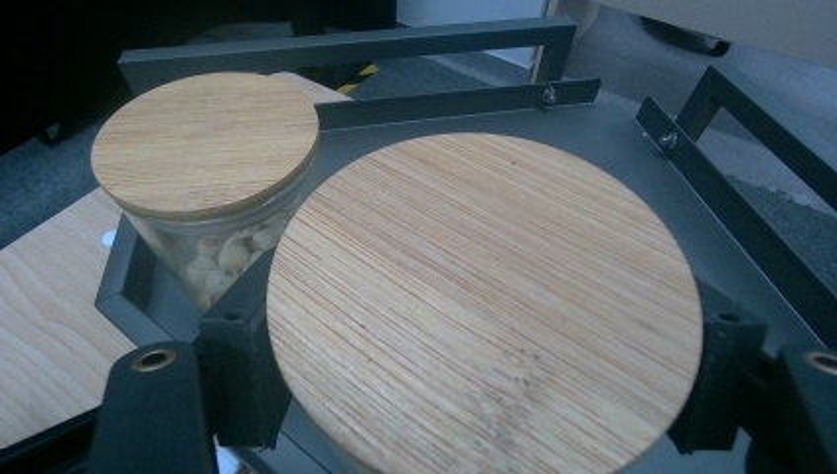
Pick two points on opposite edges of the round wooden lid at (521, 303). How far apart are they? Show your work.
Actual size ≈ 6.7 cm
Edge pixels: (269, 303), (697, 303)
Size in pixels = 697 − 269 = 428 px
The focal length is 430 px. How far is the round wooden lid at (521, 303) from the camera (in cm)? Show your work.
Distance = focal length × actual size ÷ size in pixels = 430 × 6.7 ÷ 428 = 6.7 cm
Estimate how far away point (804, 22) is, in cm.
119.7
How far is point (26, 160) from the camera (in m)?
1.214
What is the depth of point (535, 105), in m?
0.272
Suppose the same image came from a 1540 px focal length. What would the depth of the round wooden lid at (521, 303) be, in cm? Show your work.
Distance = focal length × actual size ÷ size in pixels = 1540 × 6.7 ÷ 428 = 24.1 cm
